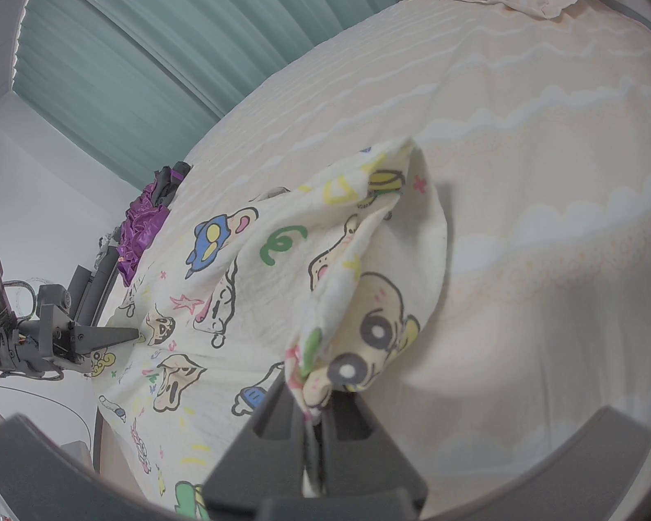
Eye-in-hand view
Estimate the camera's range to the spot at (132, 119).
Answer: 114 cm
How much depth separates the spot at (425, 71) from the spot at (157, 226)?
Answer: 32 cm
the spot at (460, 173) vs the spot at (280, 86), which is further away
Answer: the spot at (280, 86)
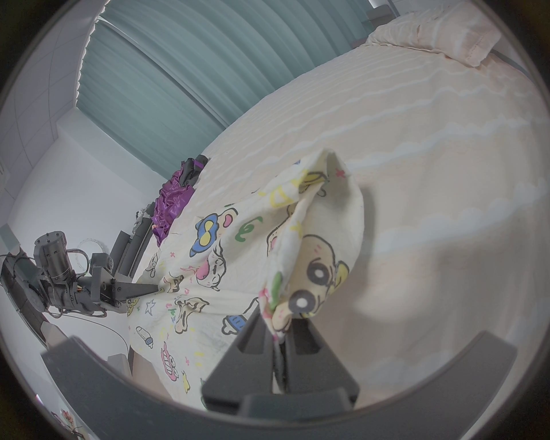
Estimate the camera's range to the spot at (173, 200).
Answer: 53 cm
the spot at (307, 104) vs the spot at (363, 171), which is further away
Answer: the spot at (307, 104)
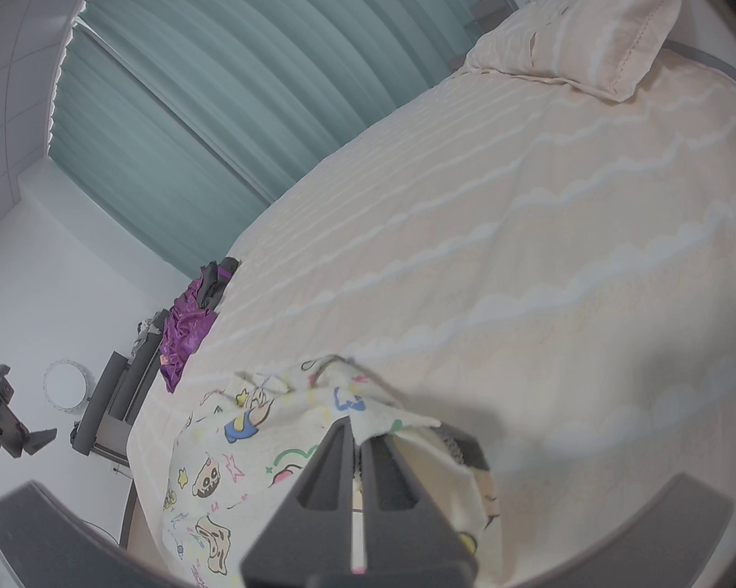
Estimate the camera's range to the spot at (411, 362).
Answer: 14 cm
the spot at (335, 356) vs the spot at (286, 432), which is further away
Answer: the spot at (335, 356)
